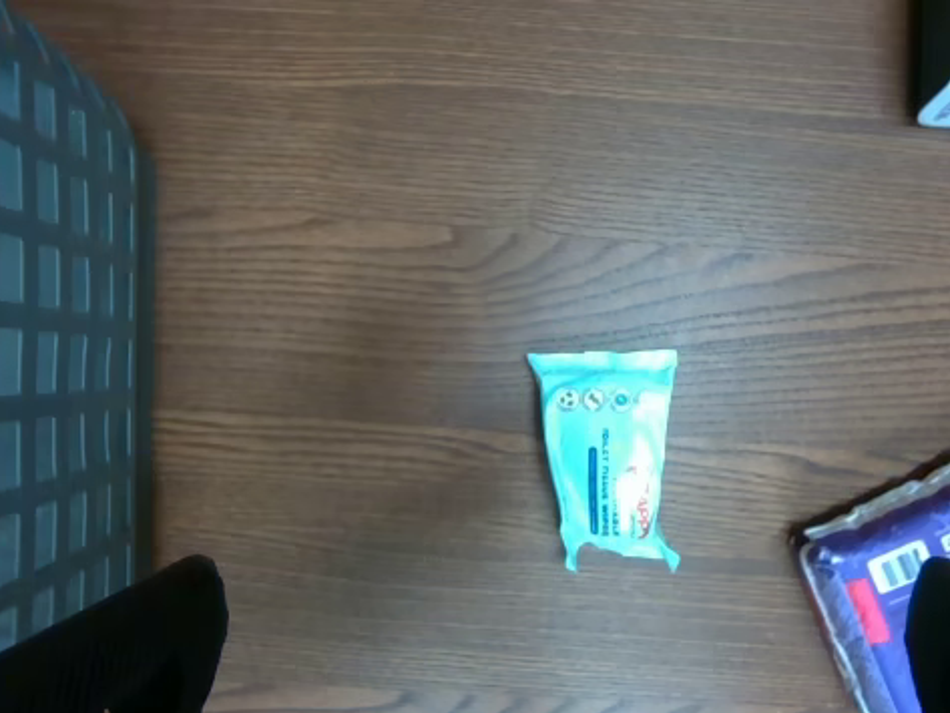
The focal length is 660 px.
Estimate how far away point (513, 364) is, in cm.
40.2
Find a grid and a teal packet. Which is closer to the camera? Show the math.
Grid: at (27, 352), depth ≈ 26.1 cm
Teal packet: at (603, 390), depth ≈ 37.7 cm
Comparison: 26.1 < 37.7
Closer to the camera: grid
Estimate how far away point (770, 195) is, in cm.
41.0
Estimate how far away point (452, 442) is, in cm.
39.9
